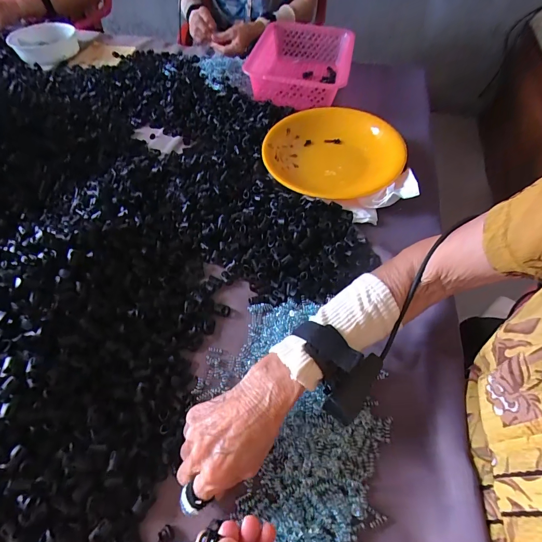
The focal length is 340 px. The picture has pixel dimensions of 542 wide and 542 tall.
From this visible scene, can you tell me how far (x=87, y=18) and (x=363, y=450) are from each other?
1518mm

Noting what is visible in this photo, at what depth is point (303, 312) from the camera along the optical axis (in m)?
0.433

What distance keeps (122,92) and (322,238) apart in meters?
0.565

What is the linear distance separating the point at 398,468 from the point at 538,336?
7.13 inches

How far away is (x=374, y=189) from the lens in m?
0.549

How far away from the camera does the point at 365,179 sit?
0.591 metres

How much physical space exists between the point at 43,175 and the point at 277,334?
1.524ft

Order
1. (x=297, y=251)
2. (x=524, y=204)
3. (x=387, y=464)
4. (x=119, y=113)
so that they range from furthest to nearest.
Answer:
(x=119, y=113) → (x=297, y=251) → (x=387, y=464) → (x=524, y=204)

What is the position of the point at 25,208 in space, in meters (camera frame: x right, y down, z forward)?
(-0.377, -0.095, 0.519)

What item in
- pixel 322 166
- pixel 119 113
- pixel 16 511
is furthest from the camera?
pixel 119 113

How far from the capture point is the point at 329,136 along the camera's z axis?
0.660 m

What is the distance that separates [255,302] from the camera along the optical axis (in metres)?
0.447

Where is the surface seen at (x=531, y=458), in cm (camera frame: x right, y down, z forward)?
(18.5, 13.3, 24.0)

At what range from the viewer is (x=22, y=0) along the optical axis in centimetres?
91.4

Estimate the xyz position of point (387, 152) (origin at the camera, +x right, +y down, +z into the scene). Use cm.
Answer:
(20.6, -20.9, 59.8)

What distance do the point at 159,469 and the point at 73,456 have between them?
7.9cm

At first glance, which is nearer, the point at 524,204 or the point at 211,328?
the point at 524,204

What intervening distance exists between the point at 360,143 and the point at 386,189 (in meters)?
0.150

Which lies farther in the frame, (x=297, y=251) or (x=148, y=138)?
(x=148, y=138)

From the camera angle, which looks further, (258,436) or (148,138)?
(148,138)

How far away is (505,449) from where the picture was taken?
259 millimetres

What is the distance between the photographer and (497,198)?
1.502m

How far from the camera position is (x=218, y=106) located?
69.6cm
